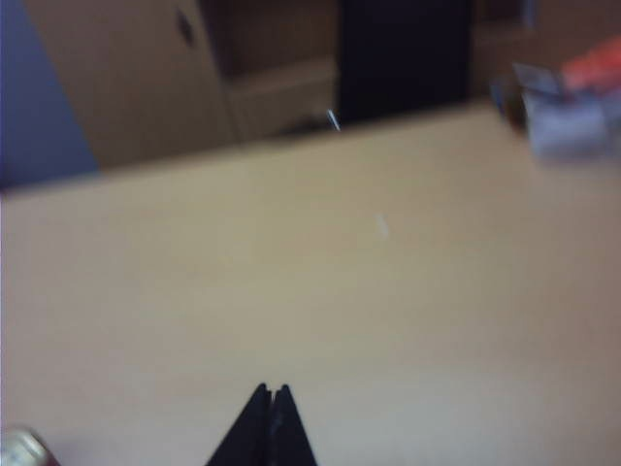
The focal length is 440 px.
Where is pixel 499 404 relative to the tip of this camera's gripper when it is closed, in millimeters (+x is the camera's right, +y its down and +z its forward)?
(141, 87, 223)

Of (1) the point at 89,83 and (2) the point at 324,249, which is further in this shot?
(1) the point at 89,83

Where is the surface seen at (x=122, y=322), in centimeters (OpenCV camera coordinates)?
(-21.8, 10.3, 49.9)

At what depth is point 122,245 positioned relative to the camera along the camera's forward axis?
68.4 centimetres

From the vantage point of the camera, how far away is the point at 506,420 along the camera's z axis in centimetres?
30.6

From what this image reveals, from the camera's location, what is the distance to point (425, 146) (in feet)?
2.665

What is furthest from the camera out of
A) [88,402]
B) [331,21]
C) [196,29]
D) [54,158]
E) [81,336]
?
[54,158]

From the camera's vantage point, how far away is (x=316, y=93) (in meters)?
1.483

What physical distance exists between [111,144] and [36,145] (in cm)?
72.5

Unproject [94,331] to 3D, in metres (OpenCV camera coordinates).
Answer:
(-0.246, 0.111, 0.494)

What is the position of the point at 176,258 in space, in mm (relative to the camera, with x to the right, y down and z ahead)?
(-193, 37, 608)

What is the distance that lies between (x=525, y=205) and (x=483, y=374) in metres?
0.291

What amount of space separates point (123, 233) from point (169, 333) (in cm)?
32.0

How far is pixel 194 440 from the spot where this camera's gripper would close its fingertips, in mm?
287

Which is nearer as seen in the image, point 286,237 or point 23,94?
point 286,237

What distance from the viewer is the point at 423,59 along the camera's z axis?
1.161m

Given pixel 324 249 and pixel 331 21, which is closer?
pixel 324 249

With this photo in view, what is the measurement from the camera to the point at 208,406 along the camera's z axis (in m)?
0.368

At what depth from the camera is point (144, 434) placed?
13.97 inches

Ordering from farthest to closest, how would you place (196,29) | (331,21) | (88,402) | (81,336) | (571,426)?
(331,21) > (196,29) > (81,336) > (88,402) > (571,426)

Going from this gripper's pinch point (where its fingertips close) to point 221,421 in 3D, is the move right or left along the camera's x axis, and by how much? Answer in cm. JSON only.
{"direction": "left", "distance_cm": 6.6}

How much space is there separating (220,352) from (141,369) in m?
0.078

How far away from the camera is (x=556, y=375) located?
1.085ft

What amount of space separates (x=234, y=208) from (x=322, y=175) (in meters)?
0.170

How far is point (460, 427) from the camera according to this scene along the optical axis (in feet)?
1.012

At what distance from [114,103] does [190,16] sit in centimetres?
39.0

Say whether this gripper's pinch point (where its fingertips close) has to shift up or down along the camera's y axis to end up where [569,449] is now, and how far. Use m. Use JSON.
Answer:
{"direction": "down", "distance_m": 0.101}
